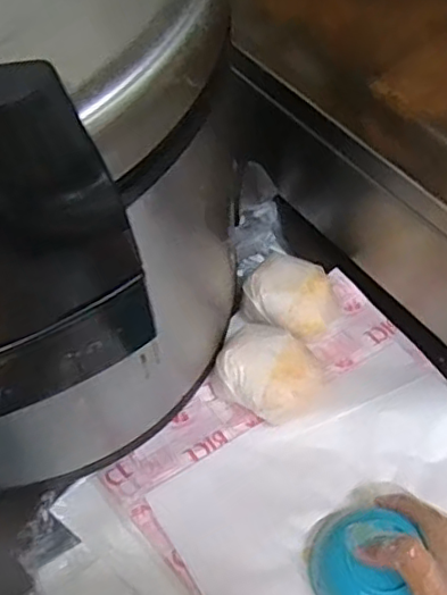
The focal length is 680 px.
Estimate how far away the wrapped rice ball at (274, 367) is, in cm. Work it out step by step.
Edge pixels: (221, 349), (317, 399)
Physical span ≈ 8.6 cm
Span in the image = √((317 - 221)² + (399 - 349)²) = 108 px
Depth = focal length · physical span / span in the image = 680 · 8.6 / 108 = 54.1 cm
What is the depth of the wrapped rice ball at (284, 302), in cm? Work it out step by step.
Edge pixels: (246, 278), (338, 314)
Physical span ≈ 8.5 cm
Span in the image = √((338 - 246)² + (314 - 278)²) = 99 px
Depth = focal length · physical span / span in the image = 680 · 8.5 / 99 = 58.4 cm
